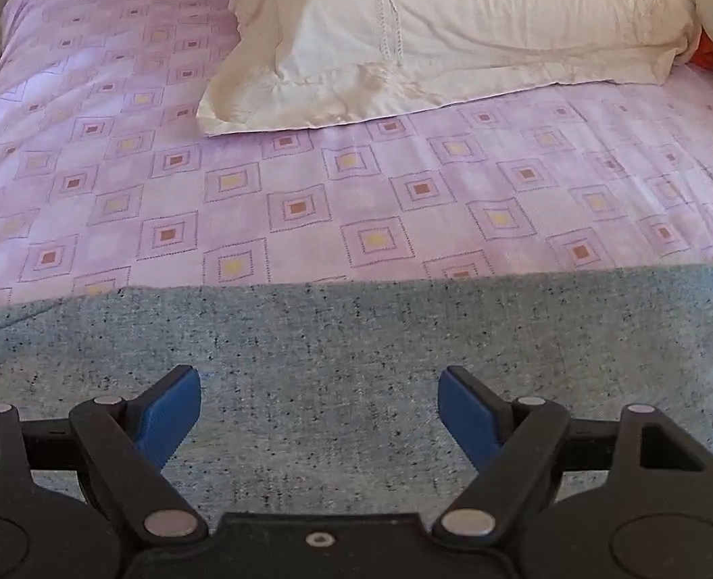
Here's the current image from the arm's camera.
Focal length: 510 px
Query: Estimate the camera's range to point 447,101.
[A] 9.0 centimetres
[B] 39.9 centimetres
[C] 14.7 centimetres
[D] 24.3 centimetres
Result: B
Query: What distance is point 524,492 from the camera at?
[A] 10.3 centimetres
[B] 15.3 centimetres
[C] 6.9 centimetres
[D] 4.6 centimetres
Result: C
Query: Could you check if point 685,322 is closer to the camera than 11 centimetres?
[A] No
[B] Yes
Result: A
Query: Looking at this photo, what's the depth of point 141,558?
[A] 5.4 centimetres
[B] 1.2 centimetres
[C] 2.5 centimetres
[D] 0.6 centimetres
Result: A
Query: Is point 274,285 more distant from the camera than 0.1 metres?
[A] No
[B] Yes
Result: B
